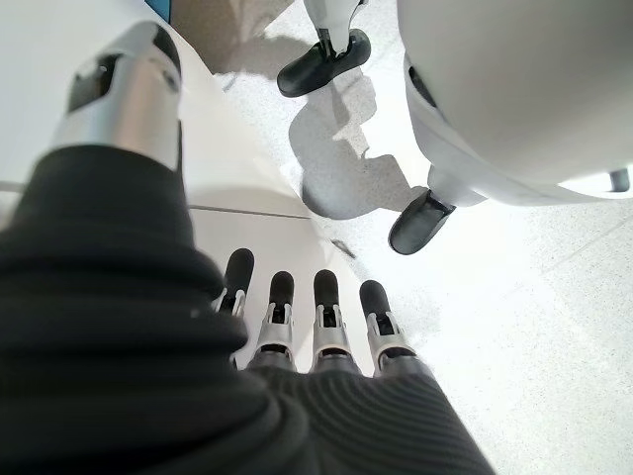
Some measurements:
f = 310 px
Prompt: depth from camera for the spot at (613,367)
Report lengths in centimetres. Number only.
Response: 46.4

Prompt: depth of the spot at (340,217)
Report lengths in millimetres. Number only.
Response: 571

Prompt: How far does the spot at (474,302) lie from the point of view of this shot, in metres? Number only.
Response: 0.512

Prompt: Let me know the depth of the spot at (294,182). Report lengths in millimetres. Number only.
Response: 596

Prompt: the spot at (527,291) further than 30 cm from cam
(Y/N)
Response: Y

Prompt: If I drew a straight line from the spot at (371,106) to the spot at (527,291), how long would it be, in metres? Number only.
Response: 0.394

